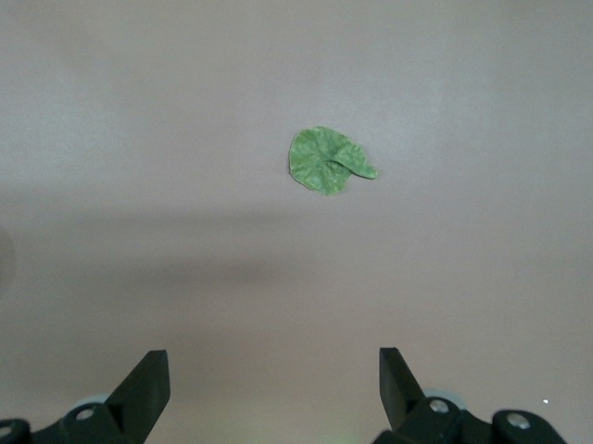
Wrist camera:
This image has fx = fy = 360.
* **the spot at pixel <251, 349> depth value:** 64.8 centimetres
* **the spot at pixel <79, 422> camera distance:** 10.0 centimetres
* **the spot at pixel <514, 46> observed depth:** 55.7 centimetres
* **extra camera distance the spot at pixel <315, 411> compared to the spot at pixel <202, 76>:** 8.9 centimetres
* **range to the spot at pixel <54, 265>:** 63.1 centimetres
